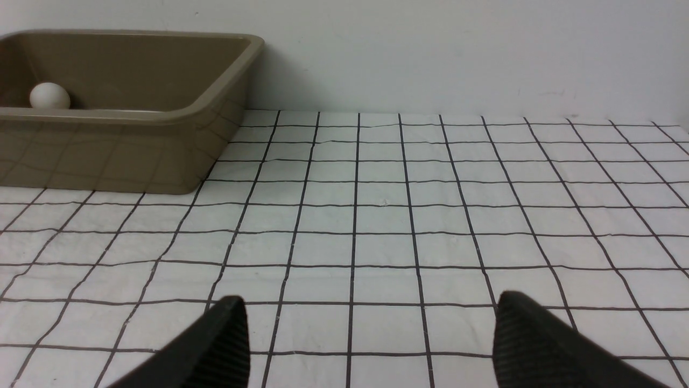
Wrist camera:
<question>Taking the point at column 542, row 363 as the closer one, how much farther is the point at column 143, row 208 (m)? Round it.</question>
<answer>Roughly 0.33 meters farther from the camera.</answer>
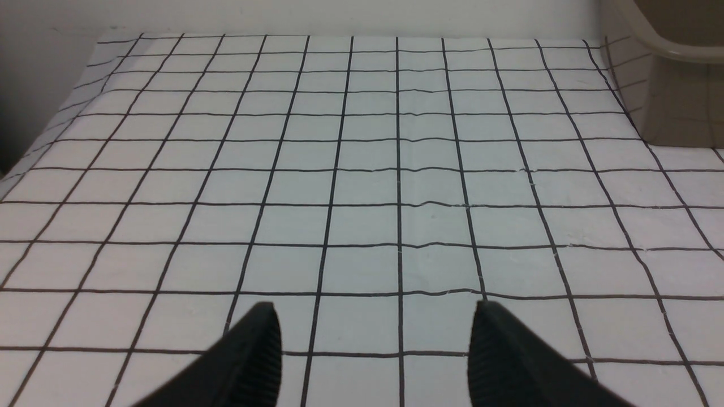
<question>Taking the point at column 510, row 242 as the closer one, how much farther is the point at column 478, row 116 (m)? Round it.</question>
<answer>Roughly 0.11 meters farther from the camera.</answer>
